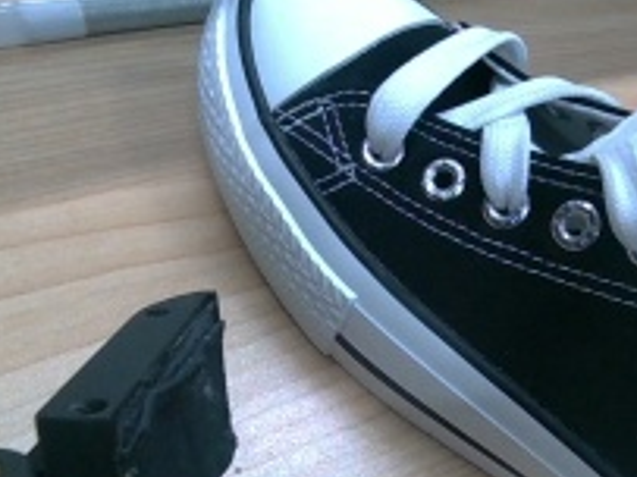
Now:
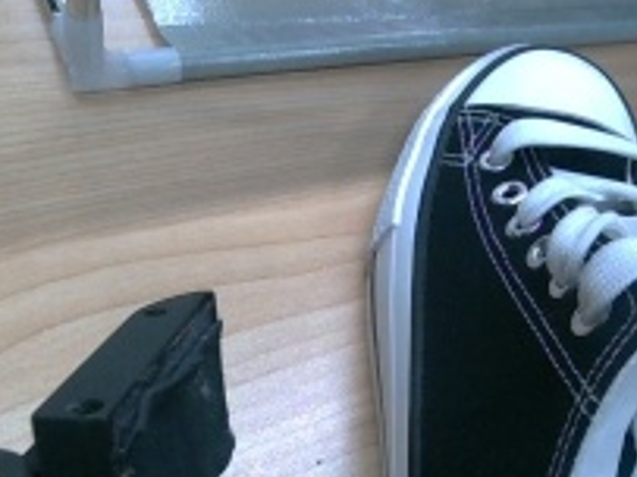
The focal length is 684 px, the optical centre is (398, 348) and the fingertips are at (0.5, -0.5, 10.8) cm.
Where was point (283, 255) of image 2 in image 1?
[200, 231]
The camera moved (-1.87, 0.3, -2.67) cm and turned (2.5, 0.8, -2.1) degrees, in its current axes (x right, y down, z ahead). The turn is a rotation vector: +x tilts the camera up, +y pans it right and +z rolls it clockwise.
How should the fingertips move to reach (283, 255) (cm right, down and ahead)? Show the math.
Match in image 1: (200, 231)
Lens distortion: small
With the camera's turn undone = (200, 231) rotated by (-2.5, -0.8, 2.1) degrees = (195, 254)
Shift in x = 195 - 283 = -88 px
Pixels from centre = 195 - 398 = -203 px
Depth = (focal length * move right - pixels from centre * move ahead) / shift = (684 * (-1.87) - (-203) * (-2.67)) / (-88) = (-1279.08 - 542.01) / (-88) = -1821.09 / (-88) = 20.7 cm
Right of the camera = (x - centre x) * depth / focal length = (283 - 398) * 20.7 / 684 = -3.5 cm
Down from the camera = (y - centre y) * depth / focal length = (255 - 348) * 20.7 / 684 = -2.8 cm
Offset = (right, down, depth) - fingertips = (-3.5, -2.8, 20.7) - (0.5, -0.5, 10.8) = (-4.0, -2.3, 9.9) cm
Between the fingers? no
